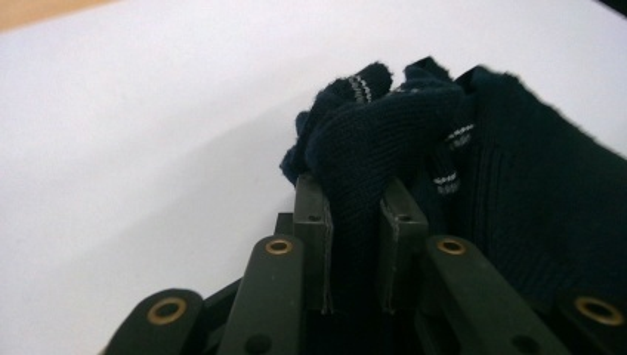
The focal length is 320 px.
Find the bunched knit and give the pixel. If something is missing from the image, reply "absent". (370, 139)
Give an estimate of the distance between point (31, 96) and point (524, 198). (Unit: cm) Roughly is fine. 28
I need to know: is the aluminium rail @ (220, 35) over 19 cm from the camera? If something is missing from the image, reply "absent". absent
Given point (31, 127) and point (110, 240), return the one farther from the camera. point (31, 127)
